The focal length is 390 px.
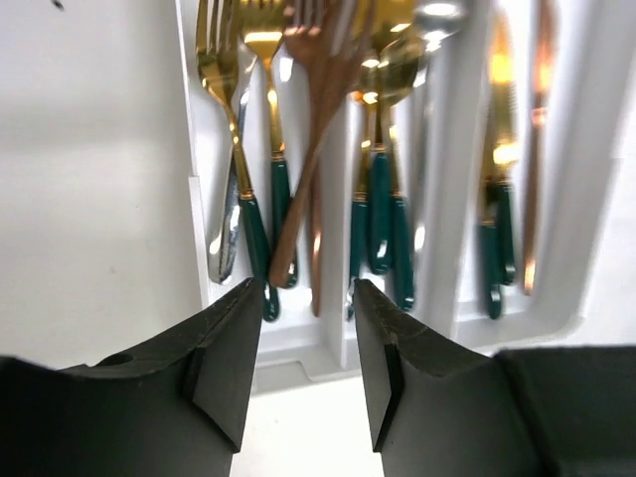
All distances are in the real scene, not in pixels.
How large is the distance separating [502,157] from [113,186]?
24.5 cm

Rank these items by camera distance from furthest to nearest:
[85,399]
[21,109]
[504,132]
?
[504,132]
[21,109]
[85,399]

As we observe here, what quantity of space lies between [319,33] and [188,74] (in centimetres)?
7.2

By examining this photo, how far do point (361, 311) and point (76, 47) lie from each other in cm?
19.0

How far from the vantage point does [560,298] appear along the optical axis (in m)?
0.300

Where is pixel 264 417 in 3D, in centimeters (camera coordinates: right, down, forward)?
(-4.3, 13.2, 29.4)

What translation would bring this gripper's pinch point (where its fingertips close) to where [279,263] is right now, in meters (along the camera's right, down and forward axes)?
(-0.018, -0.005, 0.081)

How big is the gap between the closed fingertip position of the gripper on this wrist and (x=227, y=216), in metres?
0.097

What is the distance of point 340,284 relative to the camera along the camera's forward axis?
0.832 feet

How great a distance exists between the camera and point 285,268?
0.232 metres

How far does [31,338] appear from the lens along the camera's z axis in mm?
229

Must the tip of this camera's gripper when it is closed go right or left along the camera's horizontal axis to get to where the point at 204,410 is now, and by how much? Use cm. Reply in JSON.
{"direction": "left", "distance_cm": 1.8}

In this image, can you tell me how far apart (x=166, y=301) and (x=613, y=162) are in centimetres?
30.2

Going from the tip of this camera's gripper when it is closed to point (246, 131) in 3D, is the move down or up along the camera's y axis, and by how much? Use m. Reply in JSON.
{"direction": "up", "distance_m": 0.079}

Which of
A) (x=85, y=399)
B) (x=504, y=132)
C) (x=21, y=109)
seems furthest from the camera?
(x=504, y=132)

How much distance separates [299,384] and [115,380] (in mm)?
208

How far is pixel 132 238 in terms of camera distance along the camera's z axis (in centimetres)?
22.5

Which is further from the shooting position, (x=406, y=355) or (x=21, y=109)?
(x=21, y=109)

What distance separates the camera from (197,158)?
0.690ft

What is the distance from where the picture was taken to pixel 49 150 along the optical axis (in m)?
0.200

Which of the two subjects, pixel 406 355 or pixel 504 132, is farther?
pixel 504 132

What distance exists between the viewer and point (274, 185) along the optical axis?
8.80 inches

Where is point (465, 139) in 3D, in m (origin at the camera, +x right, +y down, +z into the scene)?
(0.092, -0.067, 0.247)

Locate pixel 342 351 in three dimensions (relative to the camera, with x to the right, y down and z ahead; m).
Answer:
(0.014, 0.070, 0.256)

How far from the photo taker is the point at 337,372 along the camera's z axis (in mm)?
251

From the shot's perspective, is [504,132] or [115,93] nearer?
[115,93]
